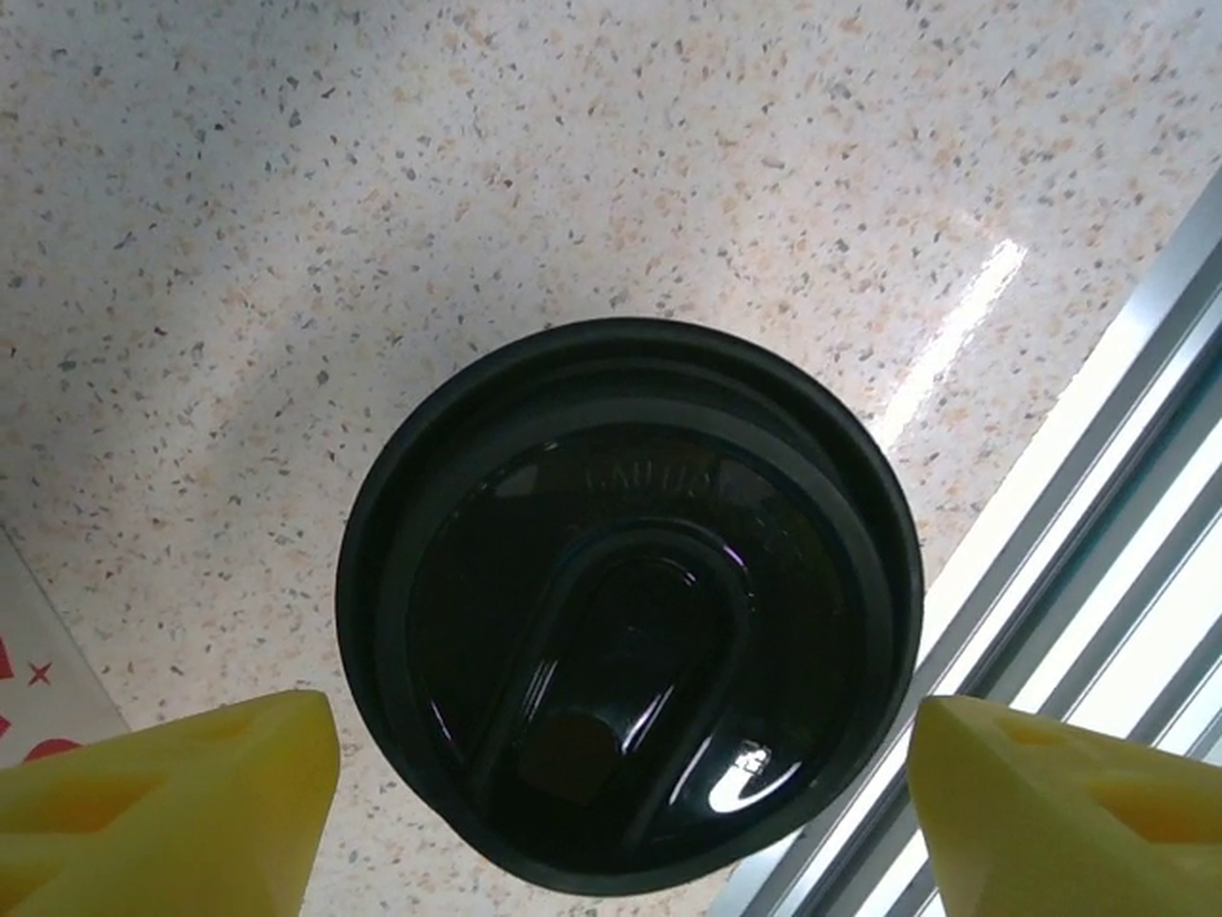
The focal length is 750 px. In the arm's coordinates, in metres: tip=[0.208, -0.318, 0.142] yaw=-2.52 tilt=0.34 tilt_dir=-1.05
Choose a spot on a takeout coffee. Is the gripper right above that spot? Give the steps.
Takeout coffee: pixel (631, 640)
Going straight down, the gripper lands at: (618, 695)
Gap right in the picture ≈ 0.002 m
Gap up in the picture ≈ 0.007 m
Picture right, in the arm's axes = (cos(yaw), sin(yaw)) = (cos(-2.52), sin(-2.52)) = (-0.813, -0.582)
Picture up, in the arm's axes = (-sin(yaw), cos(yaw)) = (0.582, -0.813)
Move = gap right × picture right + gap up × picture up = 0.002 × (-0.813, -0.582) + 0.007 × (0.582, -0.813) = (0.002, -0.007) m
Target = tip + move = (0.208, -0.318) + (0.002, -0.007) = (0.210, -0.325) m
Distance to move = √(0.002² + (-0.007)²) = 0.007 m
Lined up (within 0.02 m)? 0.007 < 0.02, so yes
